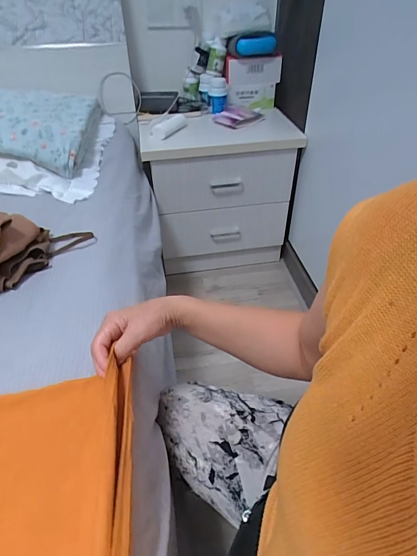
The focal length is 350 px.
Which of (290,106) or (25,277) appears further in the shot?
(290,106)

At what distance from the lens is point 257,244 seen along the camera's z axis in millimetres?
1282

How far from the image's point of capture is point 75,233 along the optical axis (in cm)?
67.2

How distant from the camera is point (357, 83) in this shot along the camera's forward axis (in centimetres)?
101.8

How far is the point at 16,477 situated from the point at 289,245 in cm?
112.4

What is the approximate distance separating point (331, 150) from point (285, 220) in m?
0.265

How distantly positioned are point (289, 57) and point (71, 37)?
26.72 inches

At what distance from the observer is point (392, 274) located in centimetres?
22.7

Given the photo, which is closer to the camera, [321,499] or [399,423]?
[399,423]

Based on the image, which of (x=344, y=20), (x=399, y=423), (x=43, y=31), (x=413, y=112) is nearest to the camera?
(x=399, y=423)

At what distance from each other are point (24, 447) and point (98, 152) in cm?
76.9

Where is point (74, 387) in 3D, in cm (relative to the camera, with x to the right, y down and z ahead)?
(-16.3, 13.3, 42.7)

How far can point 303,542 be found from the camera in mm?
251

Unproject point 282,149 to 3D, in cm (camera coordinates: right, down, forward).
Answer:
(21.5, -37.5, 102.8)

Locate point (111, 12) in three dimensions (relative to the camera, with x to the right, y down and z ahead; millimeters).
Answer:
(-269, -736, 977)

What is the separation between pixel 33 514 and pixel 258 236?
1056 mm

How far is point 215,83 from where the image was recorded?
1.131 meters

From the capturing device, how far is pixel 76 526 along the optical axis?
312 mm

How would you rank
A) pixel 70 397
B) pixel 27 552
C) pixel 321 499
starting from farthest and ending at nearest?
pixel 70 397, pixel 27 552, pixel 321 499

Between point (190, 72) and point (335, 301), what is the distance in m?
1.067

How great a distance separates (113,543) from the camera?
302 mm

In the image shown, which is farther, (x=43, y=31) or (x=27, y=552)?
(x=43, y=31)

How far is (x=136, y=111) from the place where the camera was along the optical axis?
3.812ft
